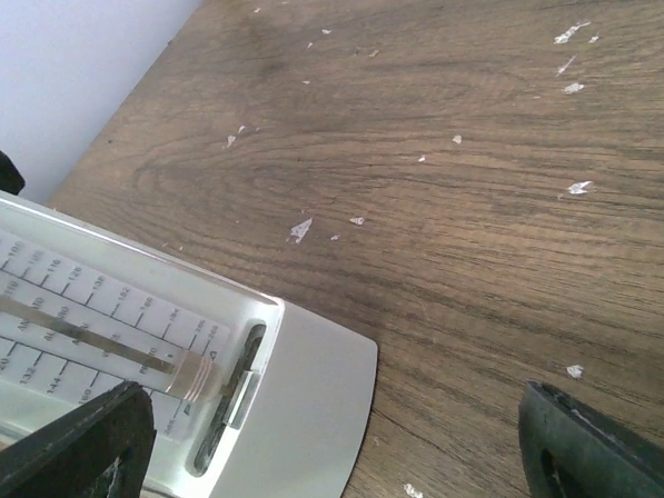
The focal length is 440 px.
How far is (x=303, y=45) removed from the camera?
1.407ft

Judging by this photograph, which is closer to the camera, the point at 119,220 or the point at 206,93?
the point at 119,220

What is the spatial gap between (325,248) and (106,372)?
144 mm

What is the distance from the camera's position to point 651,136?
0.636ft

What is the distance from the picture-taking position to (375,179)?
0.900ft

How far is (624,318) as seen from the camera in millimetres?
163

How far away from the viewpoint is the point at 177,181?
0.417 meters

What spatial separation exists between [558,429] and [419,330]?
0.127m

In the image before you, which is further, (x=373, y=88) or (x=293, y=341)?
(x=373, y=88)

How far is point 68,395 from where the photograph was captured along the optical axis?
0.475 feet

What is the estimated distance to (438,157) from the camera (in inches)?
10.06

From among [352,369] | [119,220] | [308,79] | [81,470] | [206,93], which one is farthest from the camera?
[206,93]

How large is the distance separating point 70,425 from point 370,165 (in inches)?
9.40

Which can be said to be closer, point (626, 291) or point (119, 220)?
point (626, 291)

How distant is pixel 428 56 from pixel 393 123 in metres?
0.064

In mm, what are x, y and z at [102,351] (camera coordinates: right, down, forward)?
(-82, 37, 153)

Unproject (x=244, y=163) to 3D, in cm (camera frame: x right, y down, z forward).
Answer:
(-7.5, -7.2, 36.9)

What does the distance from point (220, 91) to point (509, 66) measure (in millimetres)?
319

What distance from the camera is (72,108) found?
0.661 m

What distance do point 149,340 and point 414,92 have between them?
0.233m

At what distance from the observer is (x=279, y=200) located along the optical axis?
315 millimetres

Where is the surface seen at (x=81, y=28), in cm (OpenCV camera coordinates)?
(-37.9, -33.5, 65.1)

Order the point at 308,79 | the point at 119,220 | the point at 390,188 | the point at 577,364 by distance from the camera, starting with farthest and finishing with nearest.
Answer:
the point at 119,220, the point at 308,79, the point at 390,188, the point at 577,364
